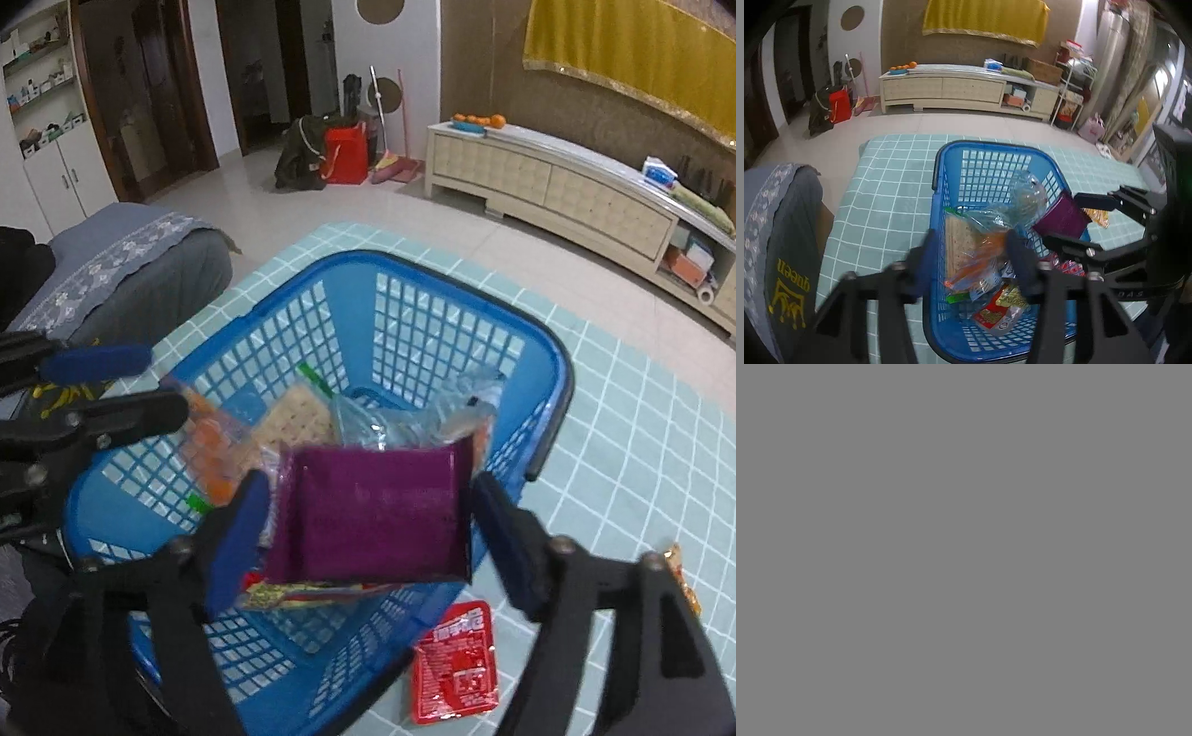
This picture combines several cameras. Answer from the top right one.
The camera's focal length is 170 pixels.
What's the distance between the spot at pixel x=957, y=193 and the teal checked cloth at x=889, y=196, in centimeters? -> 12.2 cm.
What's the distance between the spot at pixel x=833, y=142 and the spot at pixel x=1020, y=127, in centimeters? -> 156.9 cm.
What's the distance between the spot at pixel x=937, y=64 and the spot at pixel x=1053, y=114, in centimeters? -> 125.6 cm.
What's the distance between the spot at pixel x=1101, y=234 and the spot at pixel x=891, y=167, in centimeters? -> 47.0 cm.
